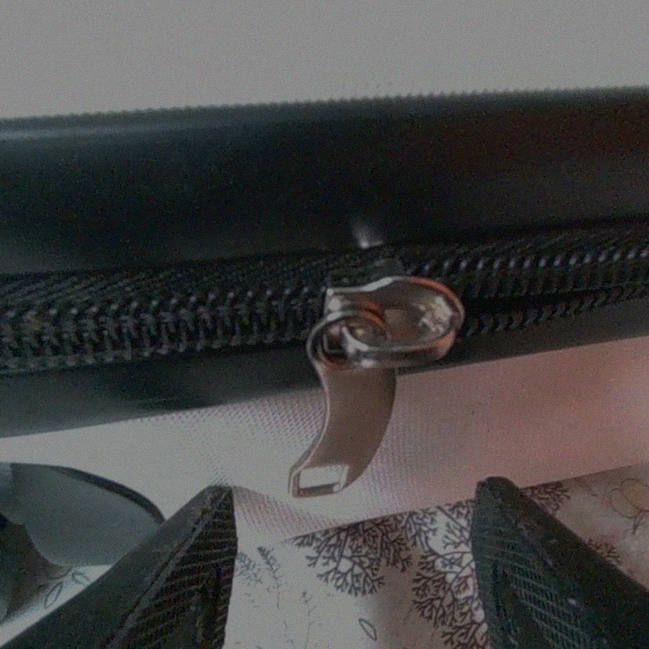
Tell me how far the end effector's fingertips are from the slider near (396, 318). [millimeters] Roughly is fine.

42 mm

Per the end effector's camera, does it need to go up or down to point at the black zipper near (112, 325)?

Up

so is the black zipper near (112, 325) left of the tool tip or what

Yes

